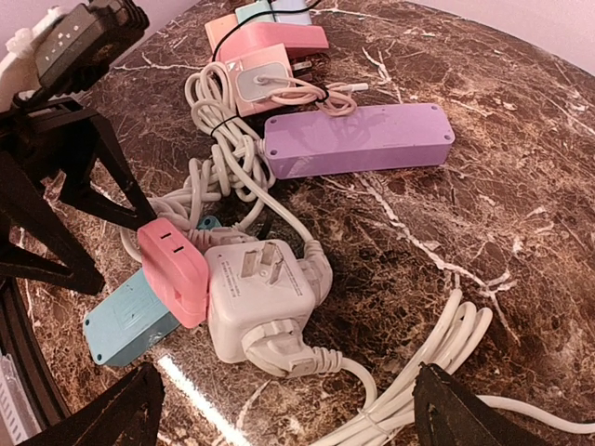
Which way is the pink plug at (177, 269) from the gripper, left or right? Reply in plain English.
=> To line up with the pink plug at (177, 269), the gripper must shift left.
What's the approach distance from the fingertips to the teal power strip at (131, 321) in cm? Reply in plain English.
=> Only counting the approach direction, the teal power strip at (131, 321) is forward of the fingertip plane by 10.7 centimeters.
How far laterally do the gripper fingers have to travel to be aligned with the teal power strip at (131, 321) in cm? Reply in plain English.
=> Measured sideways from the fingers, the position of the teal power strip at (131, 321) is 12.6 centimeters left.
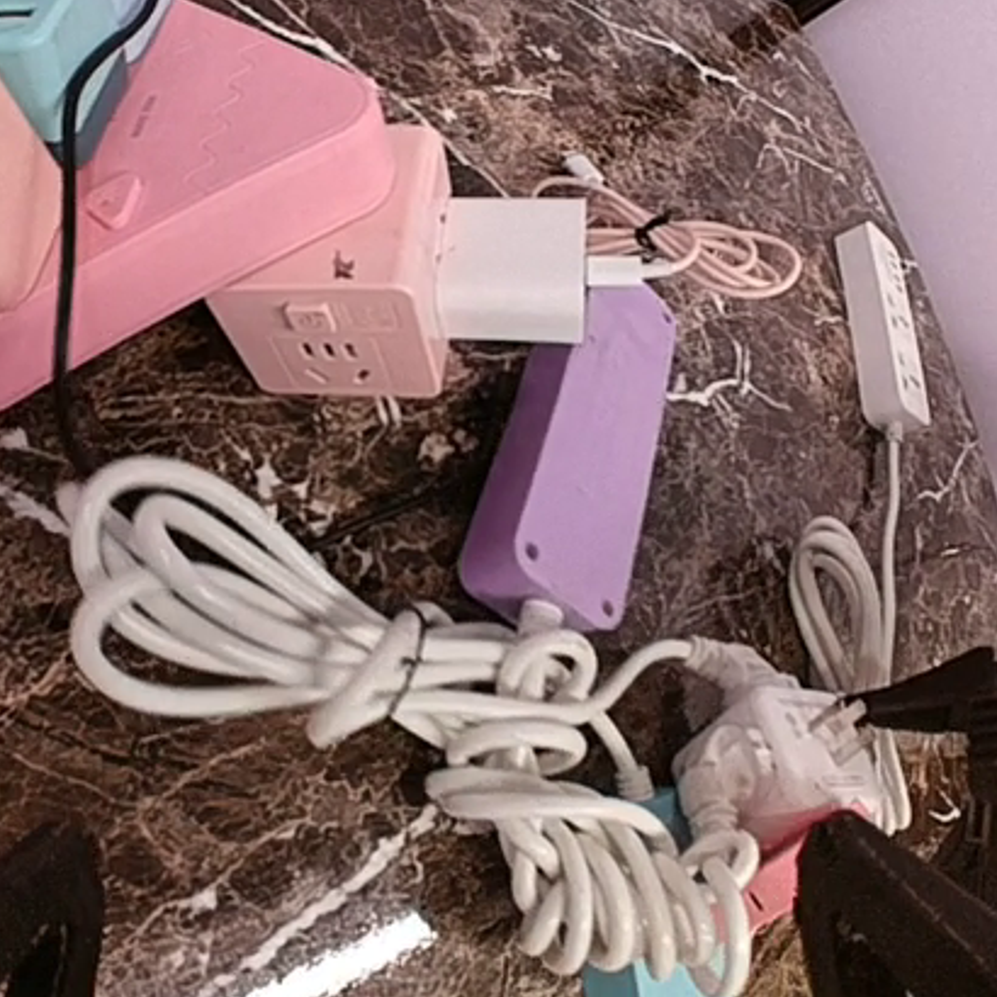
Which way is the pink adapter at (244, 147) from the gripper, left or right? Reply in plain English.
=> To line up with the pink adapter at (244, 147), the gripper must shift left.
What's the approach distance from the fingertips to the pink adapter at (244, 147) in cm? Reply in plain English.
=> Only counting the approach direction, the pink adapter at (244, 147) is forward of the fingertip plane by 13.9 centimeters.
